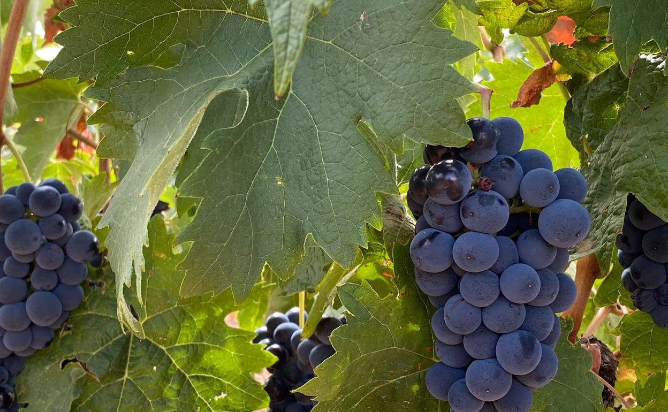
Compute the depth of the reddish autumn leaf seen at [535, 86] in camera coordinates. (Unit: cm) Reply in plain English. The estimated depth of the reddish autumn leaf seen at [535, 86] from the camera is 38.2 cm.
Tell me how far into the scene the grape cluster seen at [293, 357] sits, measured from the camera. (Unit: cm) Reply in plain English. The grape cluster seen at [293, 357] has a depth from the camera of 42.5 cm.
Give me the range from the camera to the dark blue grape seen at [563, 223]. (Unit: cm) Reply in plain English. Seen from the camera, the dark blue grape seen at [563, 223] lies at a depth of 30.6 cm.
For this image, determine the depth of the spot at [310, 269]. (Unit: cm) Reply in plain English. The distance from the camera to the spot at [310, 269] comes out to 37.7 cm.
Is distance camera to the large grape leaf seen at [411, 356] smaller than 80 cm? Yes or no? Yes
Is it the case that the spot at [252, 149] is closer to the camera than the spot at [570, 85]? Yes or no? Yes
How far apart, point to point, are the grape cluster seen at [293, 357] and the spot at [252, 149] (cm)? Reply in plain English. The straight-line distance between the grape cluster seen at [293, 357] and the spot at [252, 149] is 12.9 cm.
How far back from the lens is the spot at [236, 167] (cm)? Reply in plain English. Along the camera's viewing axis, the spot at [236, 167] is 32.6 cm out.
